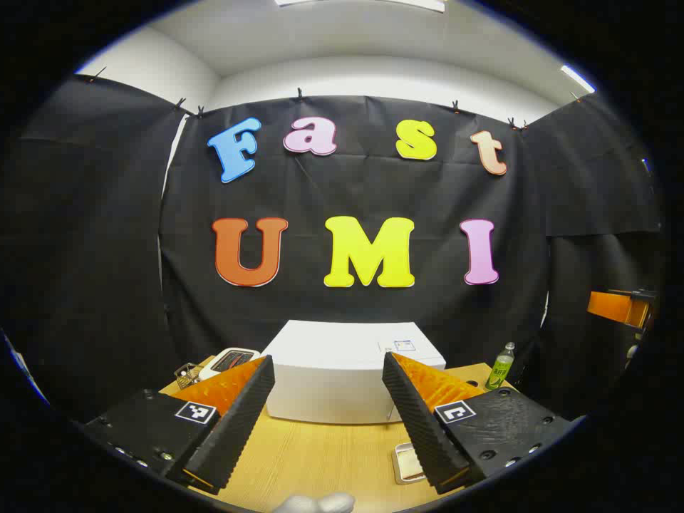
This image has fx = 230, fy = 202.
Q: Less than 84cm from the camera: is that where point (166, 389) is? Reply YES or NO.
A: YES.
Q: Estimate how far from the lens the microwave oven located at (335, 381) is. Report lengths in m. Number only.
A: 0.388
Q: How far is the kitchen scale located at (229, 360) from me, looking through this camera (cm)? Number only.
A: 48.4
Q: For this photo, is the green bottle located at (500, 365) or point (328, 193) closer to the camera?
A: green bottle located at (500, 365)
